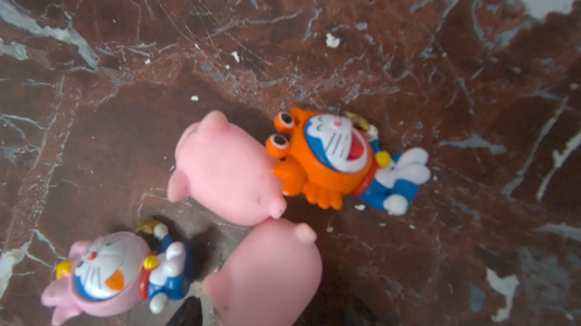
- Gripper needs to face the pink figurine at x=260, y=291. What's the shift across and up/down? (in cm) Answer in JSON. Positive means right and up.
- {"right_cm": -0.2, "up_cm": 1.5}
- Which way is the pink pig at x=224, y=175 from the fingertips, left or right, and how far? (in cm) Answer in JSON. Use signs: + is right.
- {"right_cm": -1.4}
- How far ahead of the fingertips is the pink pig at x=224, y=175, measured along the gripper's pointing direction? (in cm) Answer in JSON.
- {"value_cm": 1.2}
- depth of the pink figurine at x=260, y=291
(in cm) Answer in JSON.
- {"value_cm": 8.3}
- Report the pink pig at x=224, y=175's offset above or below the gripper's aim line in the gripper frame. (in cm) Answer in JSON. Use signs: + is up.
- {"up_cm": 4.7}
